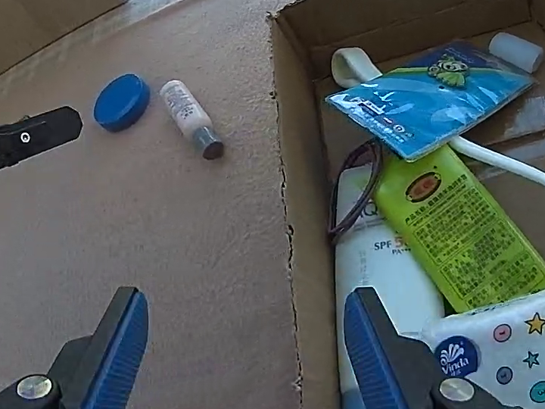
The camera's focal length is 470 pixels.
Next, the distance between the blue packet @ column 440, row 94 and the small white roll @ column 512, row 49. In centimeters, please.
5.9 centimeters
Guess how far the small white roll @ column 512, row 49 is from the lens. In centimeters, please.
22.2 centimeters
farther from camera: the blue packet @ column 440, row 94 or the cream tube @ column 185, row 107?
the cream tube
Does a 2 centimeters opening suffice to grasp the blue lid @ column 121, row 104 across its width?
no
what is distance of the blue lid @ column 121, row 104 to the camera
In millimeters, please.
360 millimeters
